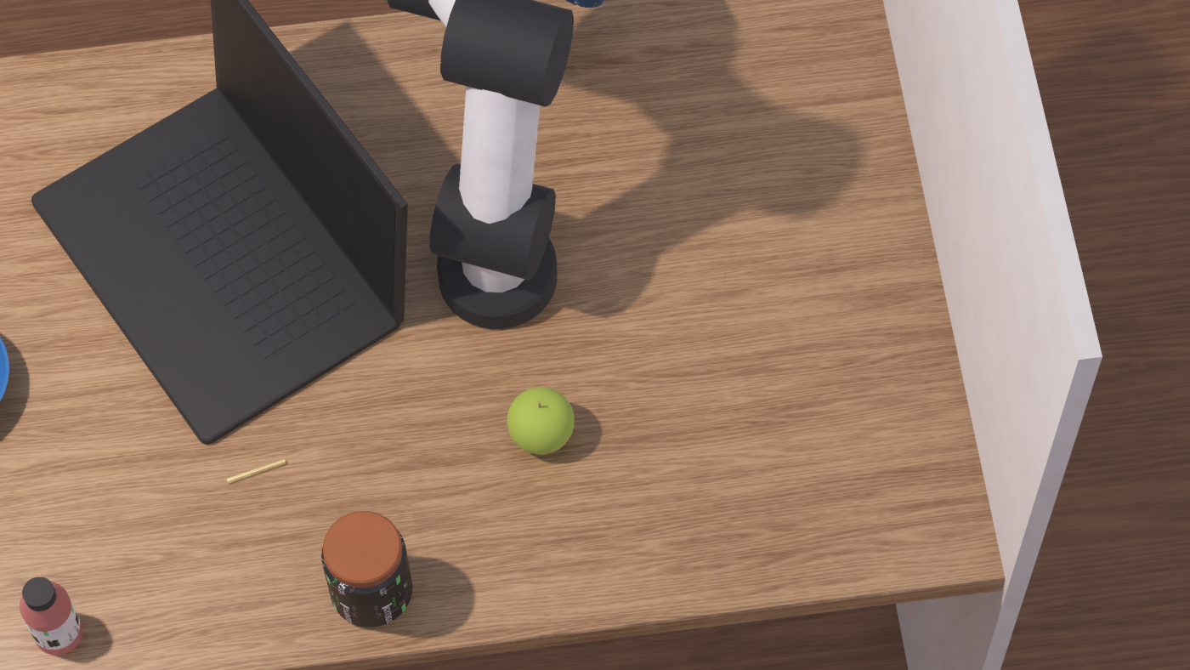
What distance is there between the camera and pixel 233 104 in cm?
297.9

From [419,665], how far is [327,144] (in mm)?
925

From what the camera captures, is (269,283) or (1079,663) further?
(1079,663)

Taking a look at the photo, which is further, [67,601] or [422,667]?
[422,667]

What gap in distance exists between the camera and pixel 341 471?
2803 millimetres

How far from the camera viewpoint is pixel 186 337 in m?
2.861

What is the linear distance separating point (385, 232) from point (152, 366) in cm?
29.3

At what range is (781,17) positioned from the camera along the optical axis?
3048mm

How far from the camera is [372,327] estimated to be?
2.864m

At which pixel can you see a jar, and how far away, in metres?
(366, 569), 2.633 metres

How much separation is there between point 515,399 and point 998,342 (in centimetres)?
48.8

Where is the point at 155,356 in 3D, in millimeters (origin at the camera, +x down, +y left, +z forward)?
(22, 449, 2852)

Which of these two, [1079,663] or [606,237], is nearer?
[606,237]

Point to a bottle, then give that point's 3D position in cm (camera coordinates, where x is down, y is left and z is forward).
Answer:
(50, 616), at (26.7, 51.6, 264.6)

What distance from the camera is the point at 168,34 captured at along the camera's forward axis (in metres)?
3.916

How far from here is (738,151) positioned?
297.0cm

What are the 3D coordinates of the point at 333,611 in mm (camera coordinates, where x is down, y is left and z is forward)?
(271, 256, 2733)

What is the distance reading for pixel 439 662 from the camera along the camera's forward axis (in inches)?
136.91

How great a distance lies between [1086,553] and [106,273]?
4.398 ft
